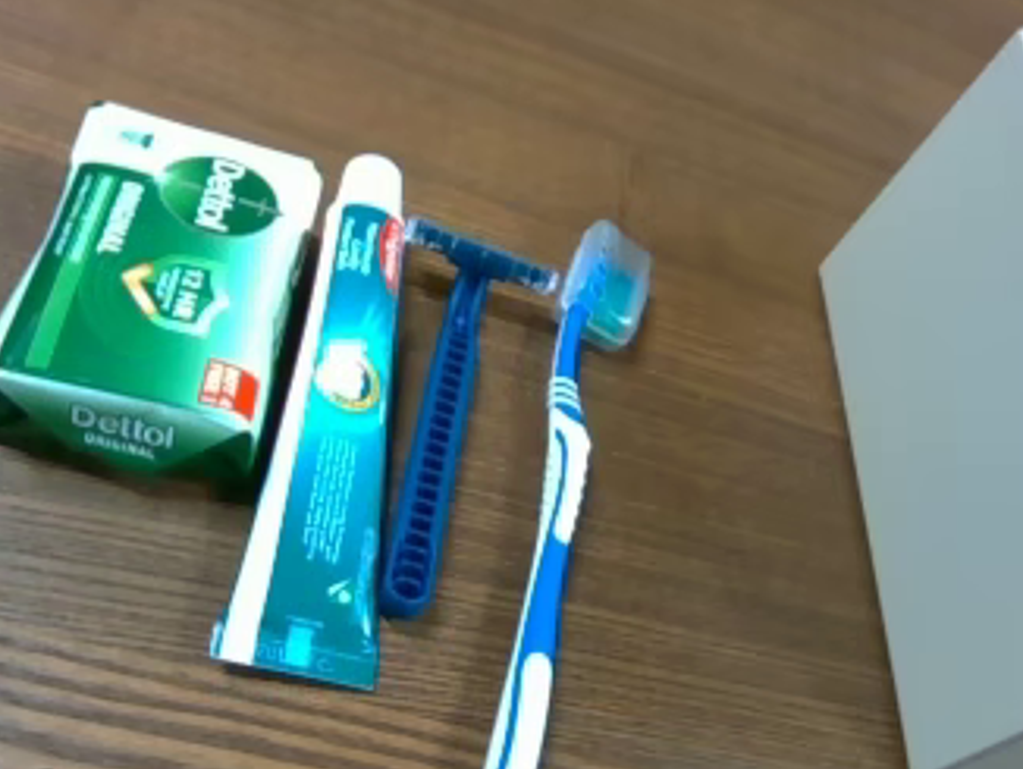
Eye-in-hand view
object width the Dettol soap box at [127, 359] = 5.2 cm
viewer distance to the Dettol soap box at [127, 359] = 20.6 cm
